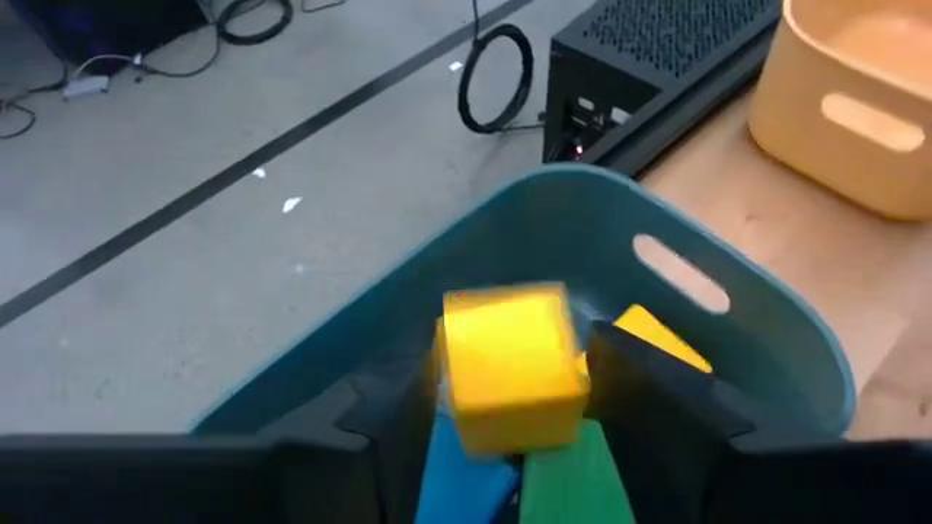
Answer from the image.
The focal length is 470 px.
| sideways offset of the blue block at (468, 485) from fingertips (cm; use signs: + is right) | -1.0 |
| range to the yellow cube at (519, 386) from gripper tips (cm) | 1.5 |
